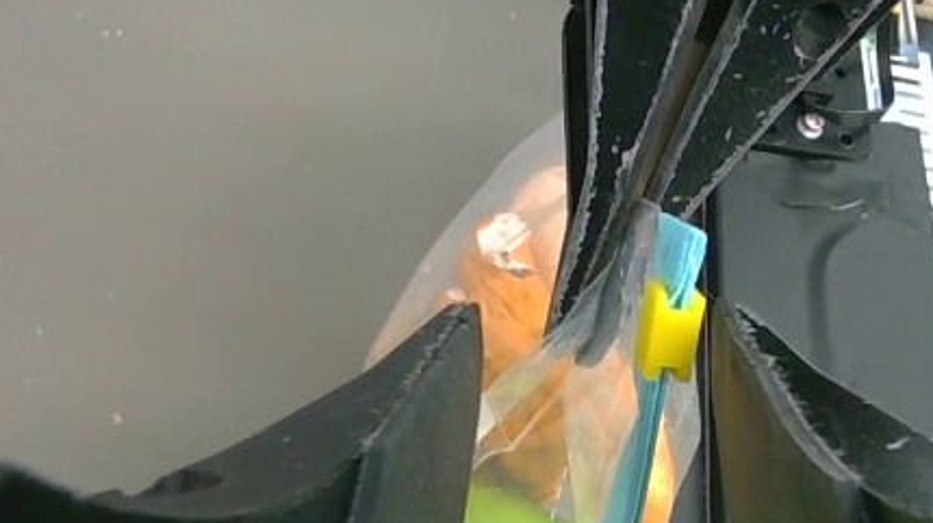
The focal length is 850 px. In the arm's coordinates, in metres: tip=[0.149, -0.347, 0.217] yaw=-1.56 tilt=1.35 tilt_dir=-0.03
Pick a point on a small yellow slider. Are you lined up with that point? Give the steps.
Small yellow slider: at (669, 328)
Where the gripper would land if lowered vertically: (494, 498)
Offset right in the picture ≈ 0.010 m
Offset up in the picture ≈ -0.004 m
Picture right, in the arm's axes = (cos(yaw), sin(yaw)) = (cos(-1.56), sin(-1.56)) = (0.011, -1.000)
Picture up, in the arm's axes = (-sin(yaw), cos(yaw)) = (1.000, 0.011)
Move = offset right · picture right + offset up · picture up = 0.010 · (0.011, -1.000) + (-0.004) · (1.000, 0.011) = (-0.004, -0.010) m
Target = tip + move = (0.149, -0.347) + (-0.004, -0.010) = (0.145, -0.357) m
Length of the move = √((-0.004)² + (-0.010)²) = 0.011 m
Lined up (within 0.02 m)? 0.011 < 0.02, so yes
